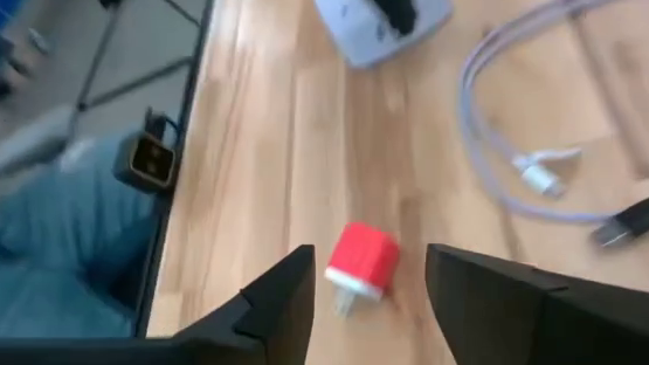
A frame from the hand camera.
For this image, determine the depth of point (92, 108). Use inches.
86.6 inches
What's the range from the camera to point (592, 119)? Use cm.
22.6 centimetres
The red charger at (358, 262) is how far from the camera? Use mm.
217 millimetres
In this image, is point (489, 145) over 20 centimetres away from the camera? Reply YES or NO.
YES
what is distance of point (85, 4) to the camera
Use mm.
3089 millimetres
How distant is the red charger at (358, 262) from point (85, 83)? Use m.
2.733 metres
